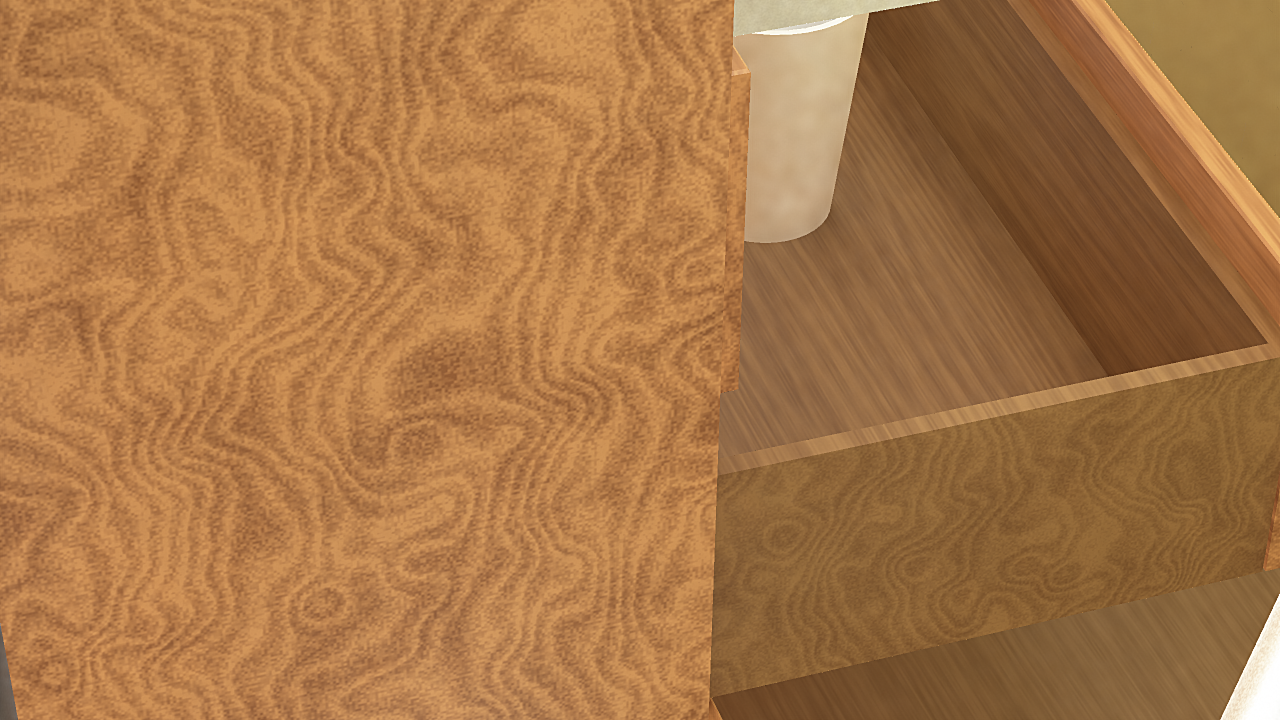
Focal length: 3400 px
[INFO] closer to camera (the spot at x=959, y=635 vs the spot at x=718, y=703): the spot at x=959, y=635
[INFO] Distance (the spot at x=689, y=293, the spot at x=1117, y=716): 0.42 metres
[INFO] depth to the spot at x=815, y=170: 1.35 metres
